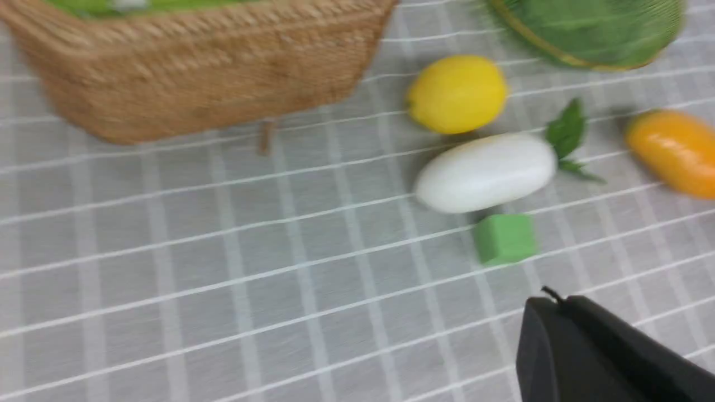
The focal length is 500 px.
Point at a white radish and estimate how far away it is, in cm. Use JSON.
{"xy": [497, 168], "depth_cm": 40.7}
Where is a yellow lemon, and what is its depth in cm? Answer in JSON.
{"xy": [458, 91], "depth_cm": 41.7}
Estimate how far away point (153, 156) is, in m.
0.402
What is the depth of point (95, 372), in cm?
34.1
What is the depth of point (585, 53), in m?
0.514
